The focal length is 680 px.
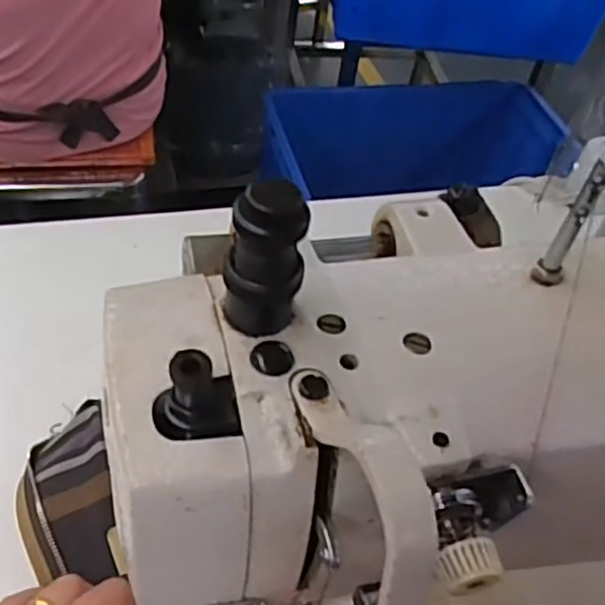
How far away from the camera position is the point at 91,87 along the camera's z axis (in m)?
0.960

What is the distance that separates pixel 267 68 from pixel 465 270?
138.2 cm

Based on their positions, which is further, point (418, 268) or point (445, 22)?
point (445, 22)

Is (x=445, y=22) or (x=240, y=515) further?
(x=445, y=22)

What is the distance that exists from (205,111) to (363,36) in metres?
0.385

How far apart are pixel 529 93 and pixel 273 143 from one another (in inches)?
21.69

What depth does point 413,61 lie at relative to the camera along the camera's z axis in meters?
2.071

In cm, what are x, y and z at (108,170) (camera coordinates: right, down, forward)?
(-30.4, -20.1, 107.0)

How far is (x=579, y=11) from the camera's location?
1282mm

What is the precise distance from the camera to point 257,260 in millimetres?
168

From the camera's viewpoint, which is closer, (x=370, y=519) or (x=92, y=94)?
(x=370, y=519)

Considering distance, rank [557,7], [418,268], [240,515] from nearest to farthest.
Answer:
1. [240,515]
2. [418,268]
3. [557,7]

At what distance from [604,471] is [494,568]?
0.162 feet

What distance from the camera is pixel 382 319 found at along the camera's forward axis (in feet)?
0.621

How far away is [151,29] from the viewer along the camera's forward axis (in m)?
0.989

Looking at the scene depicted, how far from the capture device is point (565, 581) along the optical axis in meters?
0.379

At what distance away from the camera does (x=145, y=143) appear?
1.079 m

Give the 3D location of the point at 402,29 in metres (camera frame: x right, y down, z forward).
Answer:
(0.177, -0.495, 1.353)

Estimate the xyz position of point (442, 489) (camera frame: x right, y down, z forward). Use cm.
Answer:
(3.4, 4.6, 16.6)

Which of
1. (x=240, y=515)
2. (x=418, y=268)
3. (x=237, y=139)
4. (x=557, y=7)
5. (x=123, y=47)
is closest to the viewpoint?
(x=240, y=515)

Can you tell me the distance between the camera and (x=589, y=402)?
18.3cm

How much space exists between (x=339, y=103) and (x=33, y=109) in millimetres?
686

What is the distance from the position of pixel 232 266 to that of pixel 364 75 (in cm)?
208.5
